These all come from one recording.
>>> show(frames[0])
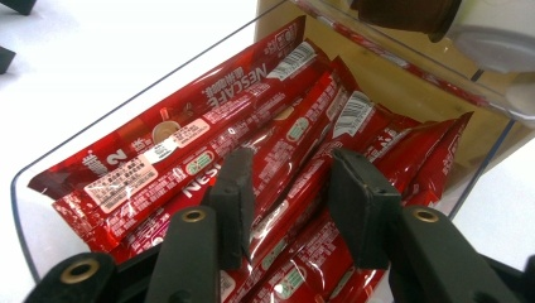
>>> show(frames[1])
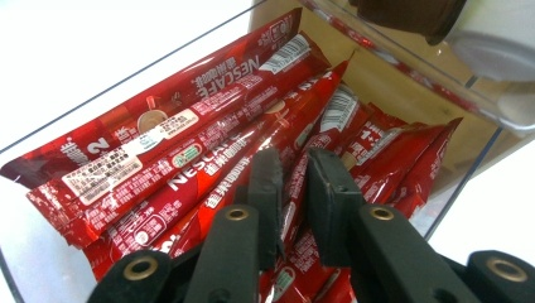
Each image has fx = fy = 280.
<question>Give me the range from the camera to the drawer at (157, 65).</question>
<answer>About 0.218 m</answer>
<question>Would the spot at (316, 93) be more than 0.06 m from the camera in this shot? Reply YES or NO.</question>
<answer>YES</answer>
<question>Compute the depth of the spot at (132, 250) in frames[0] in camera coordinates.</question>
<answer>About 0.108 m</answer>
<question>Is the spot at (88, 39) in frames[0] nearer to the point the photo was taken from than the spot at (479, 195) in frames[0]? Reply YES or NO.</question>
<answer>NO</answer>
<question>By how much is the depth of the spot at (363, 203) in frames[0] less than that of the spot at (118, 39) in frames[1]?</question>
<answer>0.154 m</answer>
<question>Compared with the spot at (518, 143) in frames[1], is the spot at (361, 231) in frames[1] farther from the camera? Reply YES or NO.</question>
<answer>NO</answer>
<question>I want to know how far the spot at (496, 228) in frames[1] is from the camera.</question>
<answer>About 0.191 m</answer>
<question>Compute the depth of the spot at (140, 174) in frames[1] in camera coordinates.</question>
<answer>About 0.107 m</answer>
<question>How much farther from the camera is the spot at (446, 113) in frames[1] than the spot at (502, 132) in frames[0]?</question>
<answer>0.026 m</answer>
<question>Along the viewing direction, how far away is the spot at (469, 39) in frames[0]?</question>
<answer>About 0.082 m</answer>
